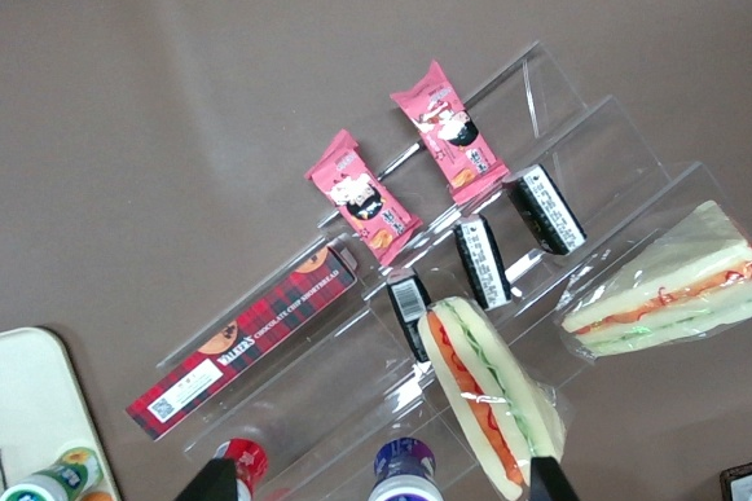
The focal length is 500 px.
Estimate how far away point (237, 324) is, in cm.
43.4
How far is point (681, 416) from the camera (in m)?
0.578
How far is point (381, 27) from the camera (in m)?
0.505
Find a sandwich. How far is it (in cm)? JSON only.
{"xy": [696, 280], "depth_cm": 31.7}
